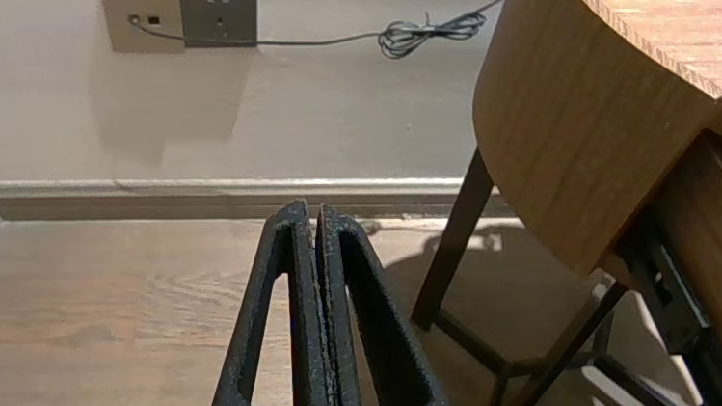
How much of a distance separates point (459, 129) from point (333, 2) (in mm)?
255

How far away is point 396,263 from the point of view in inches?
34.82

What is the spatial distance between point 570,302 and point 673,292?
543mm

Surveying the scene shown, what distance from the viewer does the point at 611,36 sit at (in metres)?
0.343

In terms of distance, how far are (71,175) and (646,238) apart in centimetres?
68.7

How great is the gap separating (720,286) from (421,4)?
45.7 centimetres

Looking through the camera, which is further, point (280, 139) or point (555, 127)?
point (280, 139)

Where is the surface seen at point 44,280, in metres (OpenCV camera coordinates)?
(-0.414, 0.101, 0.769)

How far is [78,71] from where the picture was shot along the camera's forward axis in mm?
685

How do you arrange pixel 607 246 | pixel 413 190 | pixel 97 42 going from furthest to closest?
pixel 413 190
pixel 97 42
pixel 607 246

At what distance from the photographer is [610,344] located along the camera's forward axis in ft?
2.780

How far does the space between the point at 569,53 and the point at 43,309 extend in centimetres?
66.9

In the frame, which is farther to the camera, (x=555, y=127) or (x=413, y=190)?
(x=413, y=190)

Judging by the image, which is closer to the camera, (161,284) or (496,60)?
(496,60)

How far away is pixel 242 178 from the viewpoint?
854mm

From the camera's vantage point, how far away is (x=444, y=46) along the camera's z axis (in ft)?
2.451

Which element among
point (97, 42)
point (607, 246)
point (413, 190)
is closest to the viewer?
point (607, 246)

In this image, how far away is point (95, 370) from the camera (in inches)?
27.65

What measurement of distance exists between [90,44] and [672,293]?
23.35 inches

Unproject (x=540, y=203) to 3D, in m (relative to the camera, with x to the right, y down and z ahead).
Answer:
(0.111, 0.002, 0.425)

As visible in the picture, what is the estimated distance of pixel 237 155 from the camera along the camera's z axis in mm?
821

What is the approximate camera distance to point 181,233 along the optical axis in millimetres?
859

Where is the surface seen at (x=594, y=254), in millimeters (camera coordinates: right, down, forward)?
(138, 32, 406)
